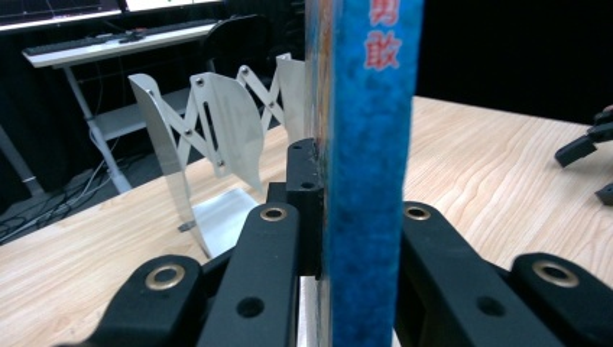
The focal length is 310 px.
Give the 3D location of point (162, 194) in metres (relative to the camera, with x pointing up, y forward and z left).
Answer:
(-0.029, 0.442, 0.203)

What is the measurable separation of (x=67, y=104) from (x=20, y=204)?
0.588 m

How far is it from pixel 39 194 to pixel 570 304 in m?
2.297

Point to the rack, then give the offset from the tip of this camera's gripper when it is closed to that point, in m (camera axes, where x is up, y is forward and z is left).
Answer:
(210, 138), offset (0.046, 0.279, 0.130)

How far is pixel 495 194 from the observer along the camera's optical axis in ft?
1.198

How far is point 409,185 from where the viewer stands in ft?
1.298

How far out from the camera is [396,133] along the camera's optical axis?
0.048m

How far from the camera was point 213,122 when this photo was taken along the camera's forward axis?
15.15 inches

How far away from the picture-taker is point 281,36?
1.977m

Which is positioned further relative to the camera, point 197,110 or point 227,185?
point 227,185

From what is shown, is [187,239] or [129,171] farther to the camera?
[129,171]

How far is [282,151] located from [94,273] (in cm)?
29.7

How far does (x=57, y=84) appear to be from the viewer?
5.397ft

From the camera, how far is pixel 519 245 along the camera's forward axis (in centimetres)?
29.5

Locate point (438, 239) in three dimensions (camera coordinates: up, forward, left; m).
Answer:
(-0.014, 0.069, -0.029)

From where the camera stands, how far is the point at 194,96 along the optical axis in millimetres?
361

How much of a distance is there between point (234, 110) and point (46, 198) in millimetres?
1917

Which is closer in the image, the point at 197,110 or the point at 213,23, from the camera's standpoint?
the point at 197,110
